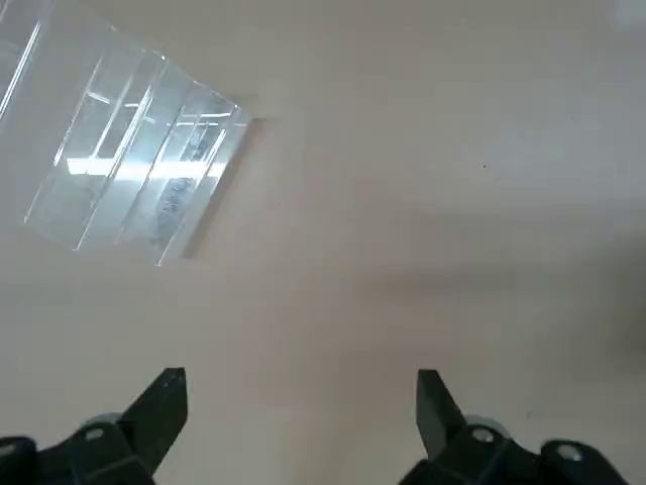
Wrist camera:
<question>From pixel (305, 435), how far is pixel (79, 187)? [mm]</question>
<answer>Roughly 505 millimetres</answer>
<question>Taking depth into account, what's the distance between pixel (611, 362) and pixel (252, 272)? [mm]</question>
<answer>Roughly 563 millimetres</answer>
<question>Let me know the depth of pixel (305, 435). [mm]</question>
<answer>Roughly 624 millimetres</answer>
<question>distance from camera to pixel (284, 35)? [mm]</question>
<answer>Roughly 543 millimetres</answer>
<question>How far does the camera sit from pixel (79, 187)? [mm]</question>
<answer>Roughly 550 millimetres</answer>
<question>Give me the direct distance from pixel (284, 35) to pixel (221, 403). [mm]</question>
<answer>Roughly 559 millimetres</answer>
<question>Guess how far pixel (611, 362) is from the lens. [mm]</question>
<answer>Roughly 592 millimetres</answer>
